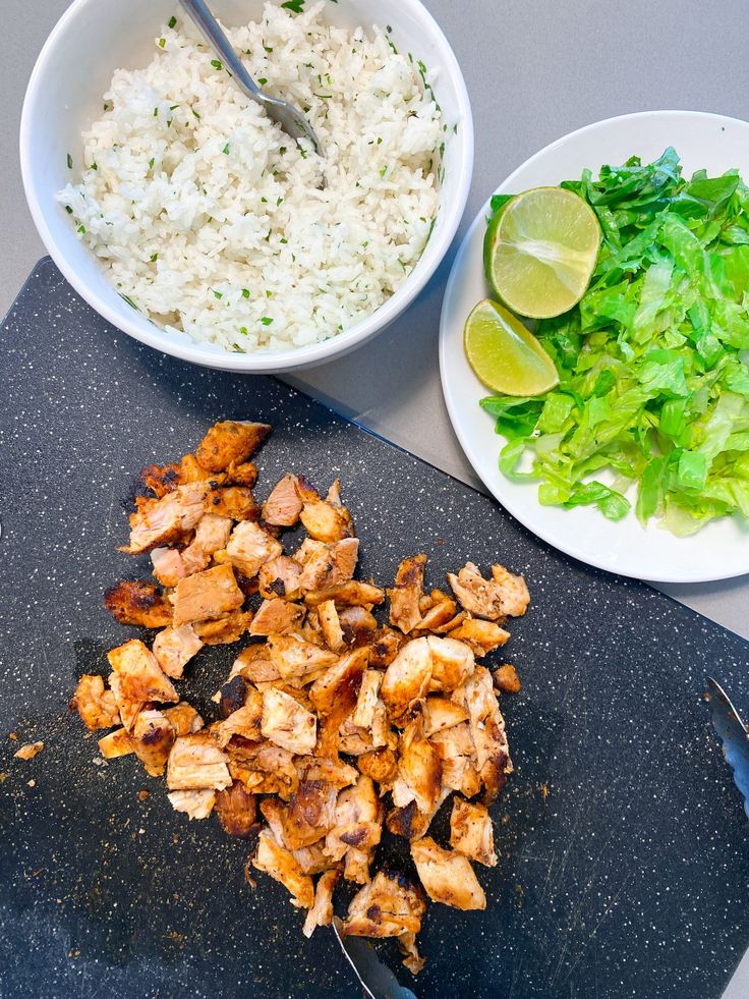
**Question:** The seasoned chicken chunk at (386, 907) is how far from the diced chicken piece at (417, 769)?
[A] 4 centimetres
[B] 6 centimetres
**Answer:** B

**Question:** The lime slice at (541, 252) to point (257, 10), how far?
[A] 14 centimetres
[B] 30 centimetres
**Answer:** A

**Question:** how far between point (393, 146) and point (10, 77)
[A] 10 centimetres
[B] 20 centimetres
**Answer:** B

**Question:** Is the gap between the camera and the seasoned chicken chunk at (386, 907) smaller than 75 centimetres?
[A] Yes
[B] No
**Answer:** A

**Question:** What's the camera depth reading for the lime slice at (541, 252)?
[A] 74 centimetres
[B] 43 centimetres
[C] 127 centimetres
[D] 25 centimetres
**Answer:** B

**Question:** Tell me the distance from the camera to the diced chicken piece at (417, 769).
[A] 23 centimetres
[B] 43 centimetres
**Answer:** B

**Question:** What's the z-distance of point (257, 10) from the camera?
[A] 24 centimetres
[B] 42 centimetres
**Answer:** B

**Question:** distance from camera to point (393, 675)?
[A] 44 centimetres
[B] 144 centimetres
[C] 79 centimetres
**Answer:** A

